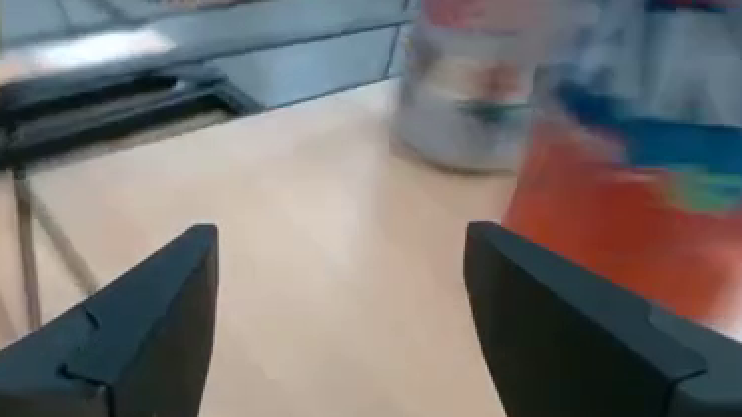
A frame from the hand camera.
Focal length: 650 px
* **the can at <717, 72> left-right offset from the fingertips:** right: 9.5cm
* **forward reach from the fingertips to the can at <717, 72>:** 5.9cm
